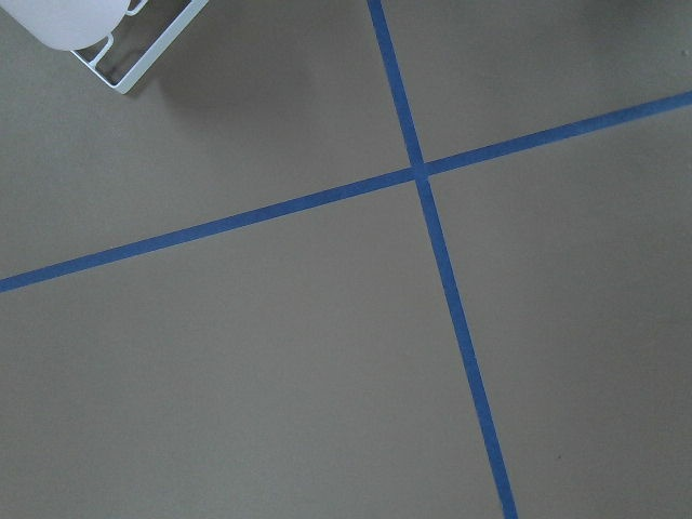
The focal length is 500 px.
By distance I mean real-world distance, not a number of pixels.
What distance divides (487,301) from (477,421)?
9.1 centimetres

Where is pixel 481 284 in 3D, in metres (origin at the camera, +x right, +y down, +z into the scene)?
(0.102, 0.017, 0.380)

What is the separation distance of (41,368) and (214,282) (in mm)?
160

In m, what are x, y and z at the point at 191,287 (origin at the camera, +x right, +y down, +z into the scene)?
(-0.122, 0.019, 0.397)

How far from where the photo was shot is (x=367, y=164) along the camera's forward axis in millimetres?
386

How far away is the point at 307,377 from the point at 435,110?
22.7 centimetres

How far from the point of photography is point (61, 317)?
40.4 centimetres

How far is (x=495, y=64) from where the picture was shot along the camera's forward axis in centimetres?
37.8

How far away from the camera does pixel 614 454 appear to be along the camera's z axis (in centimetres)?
37.3

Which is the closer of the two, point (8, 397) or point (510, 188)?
point (510, 188)

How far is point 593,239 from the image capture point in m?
0.374

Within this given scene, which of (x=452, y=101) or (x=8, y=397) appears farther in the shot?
(x=8, y=397)

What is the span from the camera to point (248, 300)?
15.49 inches

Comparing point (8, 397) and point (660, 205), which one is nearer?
point (660, 205)

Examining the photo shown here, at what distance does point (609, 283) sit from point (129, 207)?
0.374m

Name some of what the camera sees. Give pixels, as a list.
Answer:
- white wire rack (108, 54)

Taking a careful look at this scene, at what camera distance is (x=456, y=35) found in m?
0.380

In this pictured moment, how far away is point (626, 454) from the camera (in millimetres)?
373
